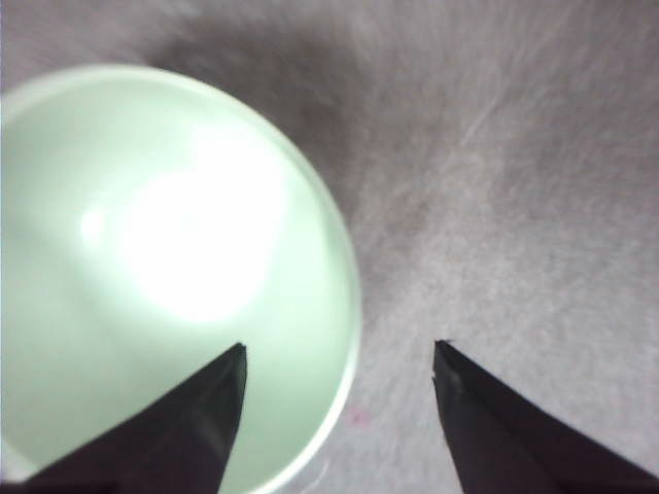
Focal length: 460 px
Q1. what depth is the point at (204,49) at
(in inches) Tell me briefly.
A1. 6.9in from the camera.

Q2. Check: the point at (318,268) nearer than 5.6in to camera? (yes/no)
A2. no

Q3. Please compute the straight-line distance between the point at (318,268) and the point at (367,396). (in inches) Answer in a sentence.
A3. I'd say 2.3in.

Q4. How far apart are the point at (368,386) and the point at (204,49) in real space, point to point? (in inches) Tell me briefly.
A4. approx 5.7in

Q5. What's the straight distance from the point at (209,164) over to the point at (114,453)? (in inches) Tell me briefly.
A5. About 4.7in.

